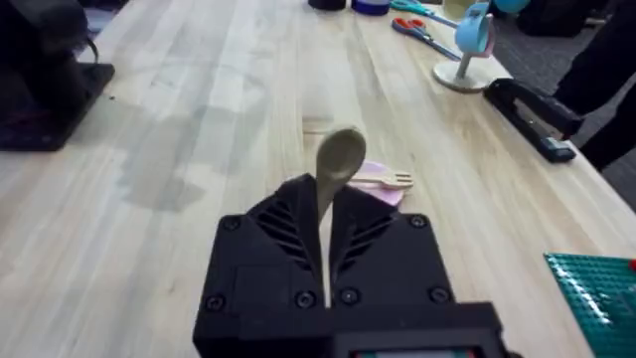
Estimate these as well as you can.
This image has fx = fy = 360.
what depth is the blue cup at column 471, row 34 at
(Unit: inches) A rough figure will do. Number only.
22
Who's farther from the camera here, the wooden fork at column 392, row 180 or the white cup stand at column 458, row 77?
white cup stand
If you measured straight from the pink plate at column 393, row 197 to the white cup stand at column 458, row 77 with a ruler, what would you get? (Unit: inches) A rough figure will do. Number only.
14
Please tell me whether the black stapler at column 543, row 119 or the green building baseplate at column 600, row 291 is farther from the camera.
black stapler
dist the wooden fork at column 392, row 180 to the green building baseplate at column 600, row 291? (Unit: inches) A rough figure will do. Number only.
9
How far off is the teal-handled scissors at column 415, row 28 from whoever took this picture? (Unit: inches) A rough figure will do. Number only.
32
